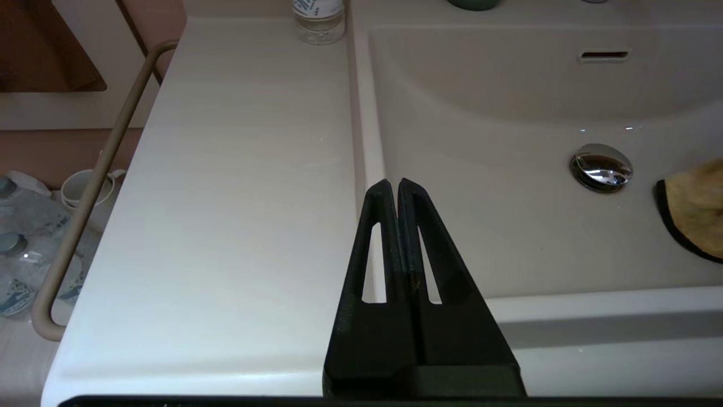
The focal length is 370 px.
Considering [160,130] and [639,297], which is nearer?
[639,297]

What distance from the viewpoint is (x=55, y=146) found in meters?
0.71

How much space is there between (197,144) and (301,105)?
120 millimetres

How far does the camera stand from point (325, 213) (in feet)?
1.05

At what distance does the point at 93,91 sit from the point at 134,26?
154mm

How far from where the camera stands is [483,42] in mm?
429

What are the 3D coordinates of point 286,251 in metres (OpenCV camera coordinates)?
(-0.059, 0.036, 0.295)

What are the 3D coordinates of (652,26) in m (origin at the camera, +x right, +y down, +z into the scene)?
(0.346, -0.214, 0.425)

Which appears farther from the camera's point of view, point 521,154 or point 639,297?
point 521,154

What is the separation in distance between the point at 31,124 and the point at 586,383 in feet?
2.93

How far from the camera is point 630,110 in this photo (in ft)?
1.58

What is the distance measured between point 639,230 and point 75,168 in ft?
3.23

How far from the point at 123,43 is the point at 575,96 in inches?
25.34

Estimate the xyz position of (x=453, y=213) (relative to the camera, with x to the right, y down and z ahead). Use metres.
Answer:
(0.102, 0.006, 0.396)

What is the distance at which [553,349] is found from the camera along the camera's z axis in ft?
0.86

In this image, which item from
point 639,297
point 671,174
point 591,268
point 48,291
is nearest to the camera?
point 639,297

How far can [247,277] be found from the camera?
10.98 inches

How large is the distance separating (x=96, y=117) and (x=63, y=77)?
11.4 cm

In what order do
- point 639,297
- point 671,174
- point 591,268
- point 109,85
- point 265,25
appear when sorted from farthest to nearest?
point 109,85 > point 265,25 > point 671,174 > point 591,268 > point 639,297

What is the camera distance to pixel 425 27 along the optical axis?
41.7cm

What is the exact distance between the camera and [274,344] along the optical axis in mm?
249

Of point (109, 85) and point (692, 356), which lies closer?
point (692, 356)

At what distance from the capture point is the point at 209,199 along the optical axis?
321 mm
